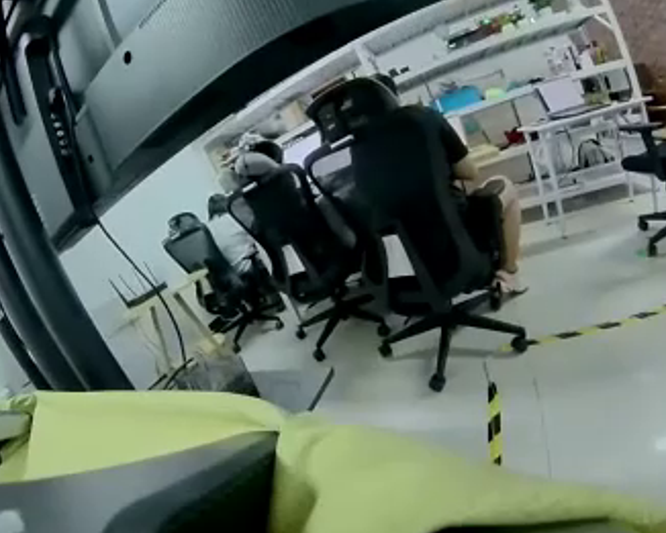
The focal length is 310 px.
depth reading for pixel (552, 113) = 1.71 m
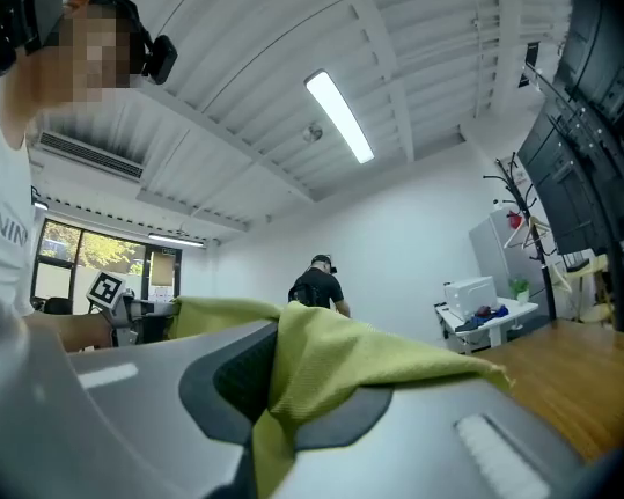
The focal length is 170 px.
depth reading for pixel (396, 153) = 2.25 m
